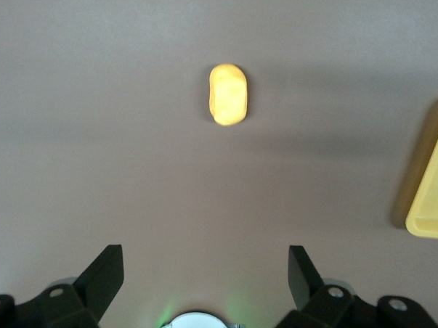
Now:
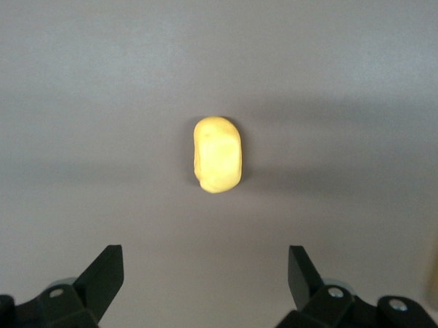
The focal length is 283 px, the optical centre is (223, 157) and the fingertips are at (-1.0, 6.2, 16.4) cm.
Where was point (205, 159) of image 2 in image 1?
[219, 97]
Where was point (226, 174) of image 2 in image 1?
[234, 109]
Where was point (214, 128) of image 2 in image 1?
[227, 72]
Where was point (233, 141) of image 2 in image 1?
[241, 83]
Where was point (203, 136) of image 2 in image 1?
[217, 78]
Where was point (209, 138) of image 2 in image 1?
[222, 80]
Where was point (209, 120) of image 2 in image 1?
[223, 66]
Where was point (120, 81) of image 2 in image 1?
[150, 34]
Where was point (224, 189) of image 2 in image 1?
[232, 122]
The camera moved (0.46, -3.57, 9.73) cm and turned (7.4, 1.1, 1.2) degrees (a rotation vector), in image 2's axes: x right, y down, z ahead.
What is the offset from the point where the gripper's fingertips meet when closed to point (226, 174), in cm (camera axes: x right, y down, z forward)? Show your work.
In image 1: (234, 109)
Lens distortion: small
Corrected for the turn = (234, 109) rotated by (-7.4, -1.1, -1.2) degrees = (228, 146)
Parallax in y = 146 − 174 = -28 px
Pixels from centre = 146 − 157 = -11 px
Depth = (focal length × move down − pixels from centre × move ahead) ÷ parallax = (283 × (-3.57) − (-11) × 9.73) ÷ (-28) = (-1010.31 − (-107.03)) ÷ (-28) = -903.28 ÷ (-28) = 32.3 cm
Right of the camera = (x − centre x) × depth ÷ focal length = (226 − 223) × 32.3 ÷ 283 = 0.3 cm
Down from the camera = (y − centre y) × depth ÷ focal length = (174 − 157) × 32.3 ÷ 283 = 1.9 cm
From the fingertips = (right, down, depth) − fingertips = (0.3, 1.9, 32.3) − (-1.0, 6.2, 16.4) = (1.3, -4.3, 15.9) cm
Would closing now pinch that exact spot? no
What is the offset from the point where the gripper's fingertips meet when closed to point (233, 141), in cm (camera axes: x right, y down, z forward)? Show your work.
In image 1: (241, 83)
Lens distortion: small
Corrected for the turn = (241, 83) rotated by (-7.4, -1.1, -1.2) degrees = (234, 121)
Parallax in y = 121 − 141 = -20 px
Pixels from centre = 121 − 157 = -36 px
Depth = (focal length × move down − pixels from centre × move ahead) ÷ parallax = (283 × (-3.57) − (-36) × 9.73) ÷ (-20) = (-1010.31 − (-350.28)) ÷ (-20) = -660.03 ÷ (-20) = 33.0 cm
Right of the camera = (x − centre x) × depth ÷ focal length = (233 − 223) × 33.0 ÷ 283 = 1.2 cm
Down from the camera = (y − centre y) × depth ÷ focal length = (141 − 157) × 33.0 ÷ 283 = -1.9 cm
From the fingertips = (right, down, depth) − fingertips = (1.2, -1.9, 33.0) − (-1.0, 6.2, 16.4) = (2.2, -8.1, 16.6) cm
Would closing now pinch that exact spot? no
